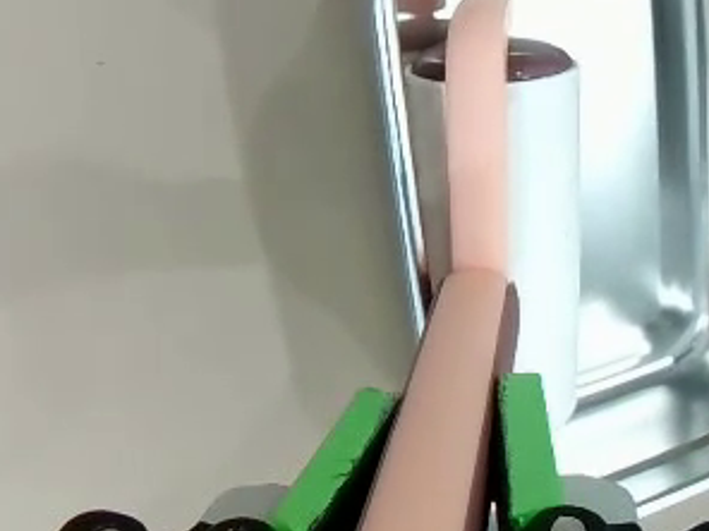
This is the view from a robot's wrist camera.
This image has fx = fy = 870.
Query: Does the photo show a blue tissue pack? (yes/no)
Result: no
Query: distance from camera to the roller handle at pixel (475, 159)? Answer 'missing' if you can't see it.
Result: 7.1 inches
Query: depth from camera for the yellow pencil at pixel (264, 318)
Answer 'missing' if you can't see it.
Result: missing
